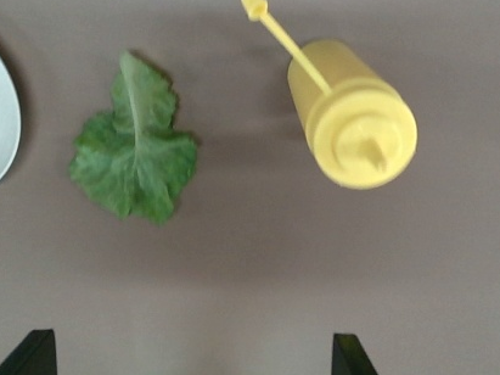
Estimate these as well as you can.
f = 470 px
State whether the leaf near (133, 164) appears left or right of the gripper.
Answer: For the leaf near (133, 164), it's left.
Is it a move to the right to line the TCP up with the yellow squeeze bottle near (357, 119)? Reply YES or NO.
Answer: YES
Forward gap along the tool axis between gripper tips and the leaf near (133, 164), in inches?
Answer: I'd say 11.4 inches.
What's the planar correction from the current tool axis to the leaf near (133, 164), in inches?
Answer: The gripper should go 3.1 inches left and 1.4 inches up.
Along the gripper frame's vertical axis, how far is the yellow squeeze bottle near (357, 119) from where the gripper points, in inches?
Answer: The gripper should go 3.1 inches up.
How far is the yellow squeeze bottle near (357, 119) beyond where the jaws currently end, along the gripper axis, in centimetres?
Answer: About 11.1 centimetres.
